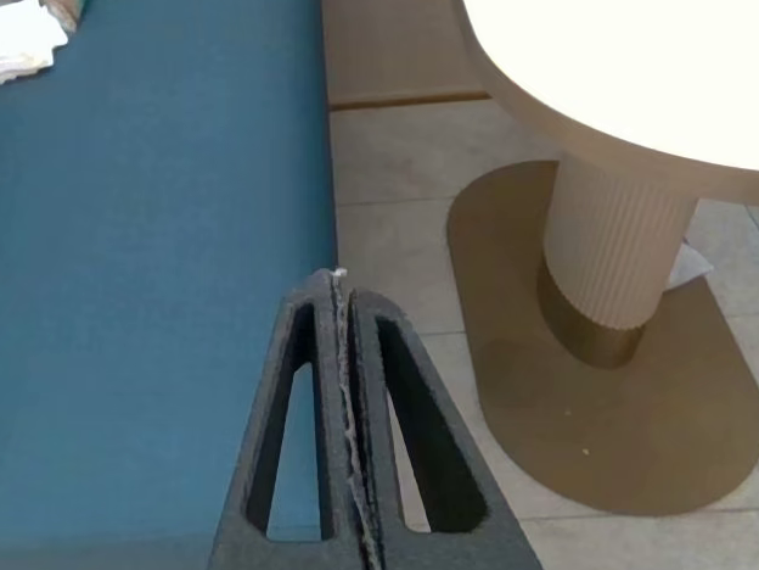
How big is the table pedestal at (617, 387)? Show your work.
True size: about 48.0 cm
Opposite edges: (562, 164), (649, 514)
Size in the image = sqrt((649 - 562)^2 + (514 - 164)^2) = 361 px
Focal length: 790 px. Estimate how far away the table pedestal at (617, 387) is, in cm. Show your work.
Distance from the camera = focal length * true size / size in the image = 790 * 48.0 / 361 = 105.0 cm
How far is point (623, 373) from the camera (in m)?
1.16
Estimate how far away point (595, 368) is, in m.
1.17
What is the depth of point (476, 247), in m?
1.36
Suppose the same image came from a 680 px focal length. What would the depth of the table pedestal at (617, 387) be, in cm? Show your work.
Distance from the camera = focal length * true size / size in the image = 680 * 48.0 / 361 = 90.4 cm
